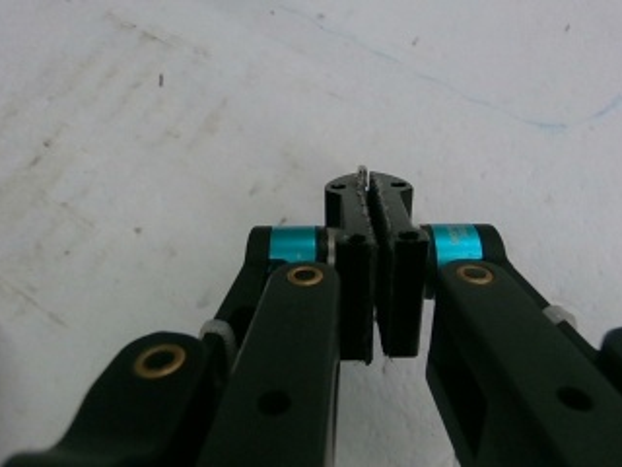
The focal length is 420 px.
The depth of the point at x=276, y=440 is 0.05 meters.
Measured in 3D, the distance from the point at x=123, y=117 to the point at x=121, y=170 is 0.02 meters.
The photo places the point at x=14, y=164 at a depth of 0.14 meters.
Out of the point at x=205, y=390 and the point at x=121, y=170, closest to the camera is the point at x=205, y=390.
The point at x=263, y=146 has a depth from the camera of 0.14 meters.
